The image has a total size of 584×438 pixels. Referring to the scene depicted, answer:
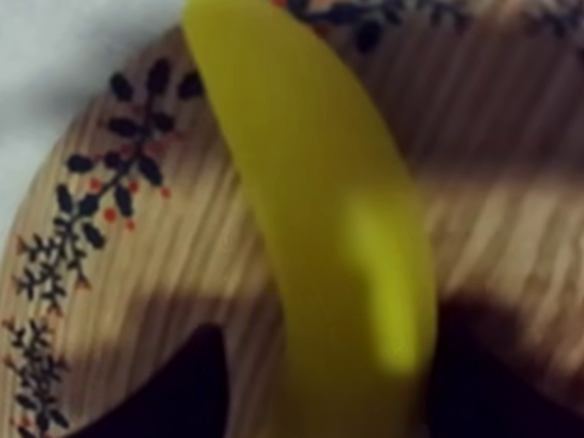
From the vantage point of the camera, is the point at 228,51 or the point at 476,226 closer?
the point at 228,51

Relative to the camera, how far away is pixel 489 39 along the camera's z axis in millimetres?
126

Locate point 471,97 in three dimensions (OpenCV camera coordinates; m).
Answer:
(0.042, -0.029, 0.130)

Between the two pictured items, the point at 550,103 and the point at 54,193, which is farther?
the point at 54,193

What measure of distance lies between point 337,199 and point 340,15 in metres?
0.05

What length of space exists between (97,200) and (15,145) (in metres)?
0.04

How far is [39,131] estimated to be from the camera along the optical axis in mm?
156

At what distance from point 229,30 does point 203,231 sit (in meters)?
0.06

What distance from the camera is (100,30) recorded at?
0.15m

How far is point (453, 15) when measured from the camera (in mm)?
127

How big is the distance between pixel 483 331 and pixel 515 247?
0.03 m

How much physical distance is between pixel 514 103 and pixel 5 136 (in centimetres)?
14.2

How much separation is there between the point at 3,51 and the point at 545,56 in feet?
0.49

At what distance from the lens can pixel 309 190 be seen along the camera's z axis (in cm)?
10.5

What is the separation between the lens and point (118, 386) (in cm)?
16.1

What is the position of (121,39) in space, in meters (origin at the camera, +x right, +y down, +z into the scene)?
(-0.046, -0.048, 0.147)

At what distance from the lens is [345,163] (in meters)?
0.10

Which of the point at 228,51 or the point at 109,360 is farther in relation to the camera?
the point at 109,360

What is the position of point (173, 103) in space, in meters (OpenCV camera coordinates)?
(-0.029, -0.029, 0.140)

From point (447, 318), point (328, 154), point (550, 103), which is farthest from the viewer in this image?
point (447, 318)

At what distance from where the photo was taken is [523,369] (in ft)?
0.48

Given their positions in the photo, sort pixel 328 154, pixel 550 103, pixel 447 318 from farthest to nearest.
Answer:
1. pixel 447 318
2. pixel 550 103
3. pixel 328 154

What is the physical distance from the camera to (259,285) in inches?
5.90
